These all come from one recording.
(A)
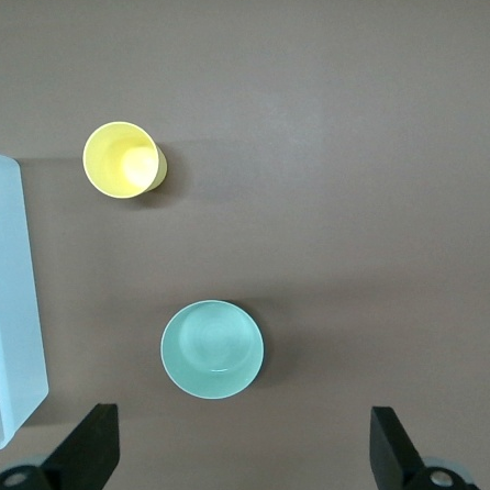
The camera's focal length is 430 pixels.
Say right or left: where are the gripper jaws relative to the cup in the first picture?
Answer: right
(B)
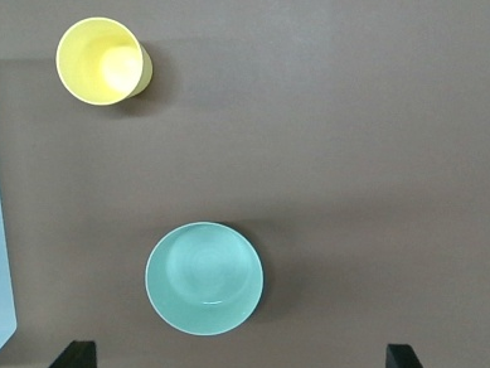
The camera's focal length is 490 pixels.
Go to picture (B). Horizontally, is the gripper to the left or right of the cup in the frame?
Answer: right
